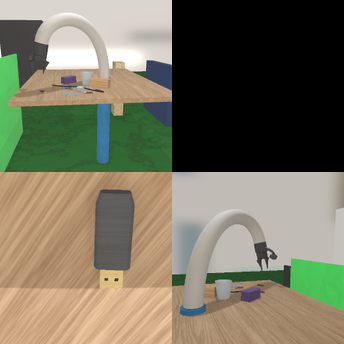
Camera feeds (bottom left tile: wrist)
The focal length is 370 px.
The photo places the plug @ [113, 235] at a depth of 178 mm.
The distance from the camera to the spot at [170, 211] is 179 mm.
In camera coordinates, the spot at [72, 227] has a depth of 185 mm.
